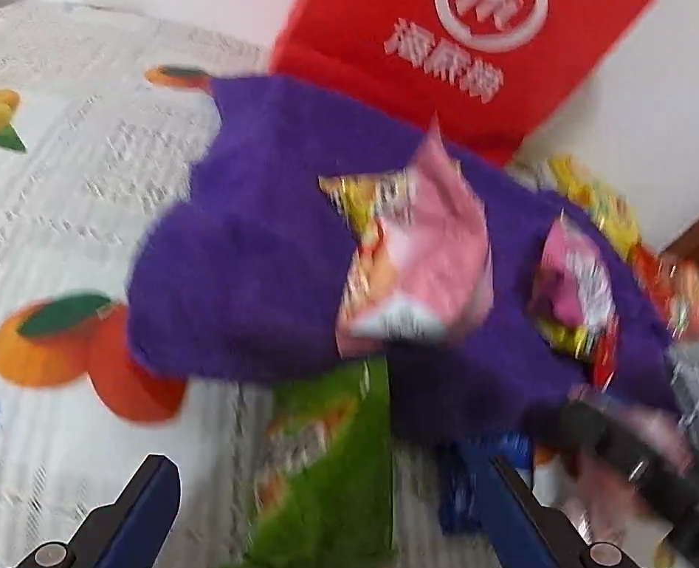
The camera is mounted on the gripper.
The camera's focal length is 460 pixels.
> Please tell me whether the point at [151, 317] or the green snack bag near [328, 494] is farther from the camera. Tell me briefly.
The point at [151, 317], by depth.
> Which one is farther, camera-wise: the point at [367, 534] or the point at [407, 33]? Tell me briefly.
Looks like the point at [407, 33].
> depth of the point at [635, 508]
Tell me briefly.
The depth is 12.5 centimetres.
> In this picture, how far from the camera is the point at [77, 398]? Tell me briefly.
Looks like 14.0 centimetres.
